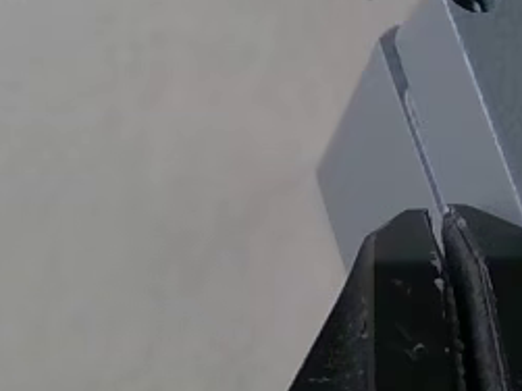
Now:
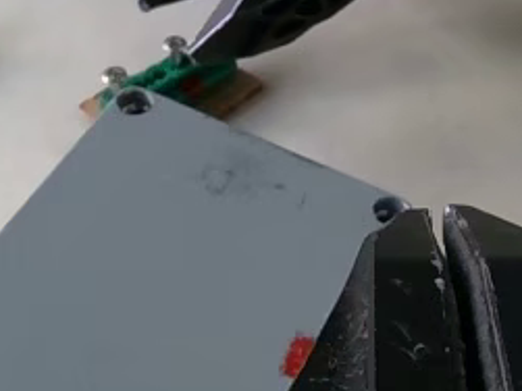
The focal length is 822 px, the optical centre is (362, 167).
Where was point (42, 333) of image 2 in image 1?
out of view
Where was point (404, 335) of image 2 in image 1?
on the gripper
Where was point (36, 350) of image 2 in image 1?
out of view
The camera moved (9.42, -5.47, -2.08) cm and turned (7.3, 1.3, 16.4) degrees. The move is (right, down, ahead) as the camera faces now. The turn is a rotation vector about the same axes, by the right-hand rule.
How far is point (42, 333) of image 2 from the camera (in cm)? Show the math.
Same point in image 1: out of view, so can't triangulate
Depth by eye ≈ 14.3 cm
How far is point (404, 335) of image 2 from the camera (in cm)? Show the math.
Same point in image 1: it moves with the camera, so can't triangulate
Depth by eye ≈ 6.8 cm
